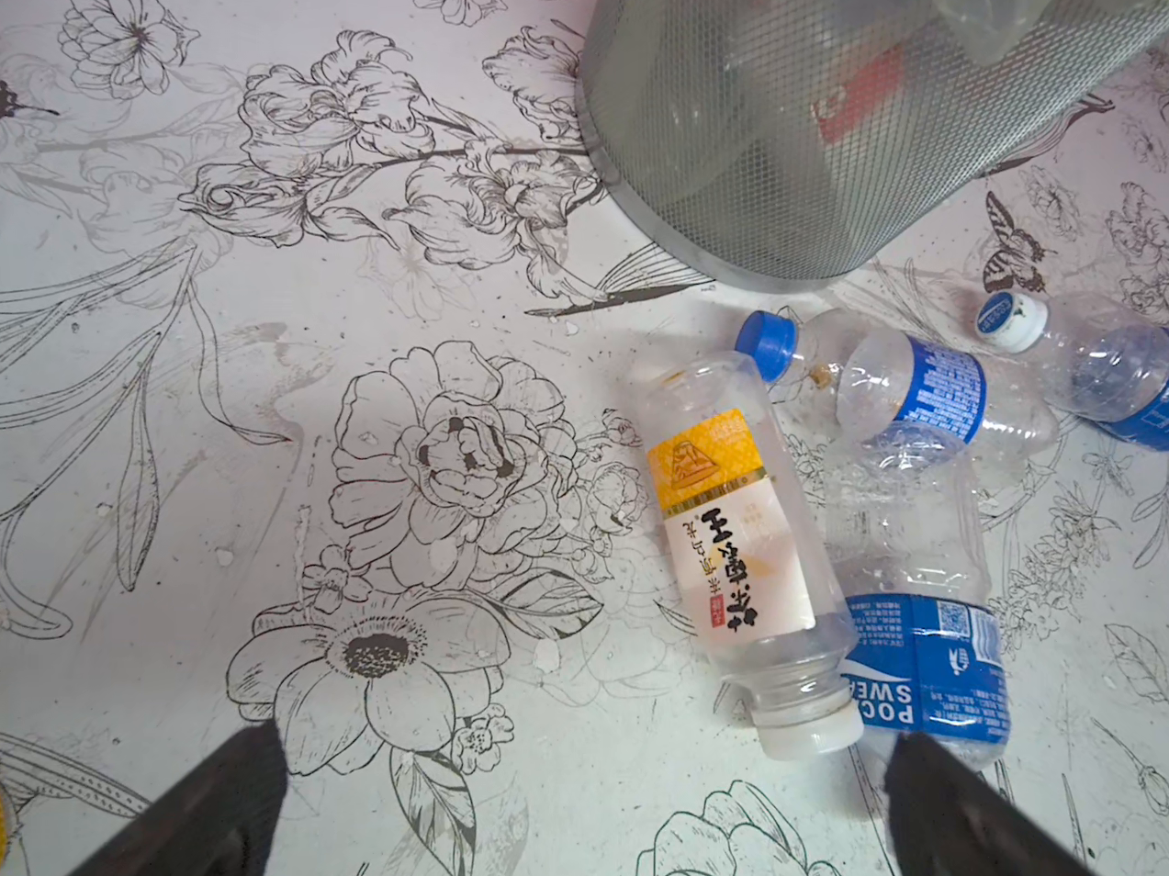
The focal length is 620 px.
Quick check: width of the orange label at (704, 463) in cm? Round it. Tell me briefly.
Around 3 cm, I'd say.

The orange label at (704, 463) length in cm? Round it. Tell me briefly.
5 cm, roughly.

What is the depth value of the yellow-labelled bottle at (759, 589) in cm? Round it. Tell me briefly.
Looks like 24 cm.

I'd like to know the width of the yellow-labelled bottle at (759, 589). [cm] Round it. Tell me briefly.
Close to 6 cm.

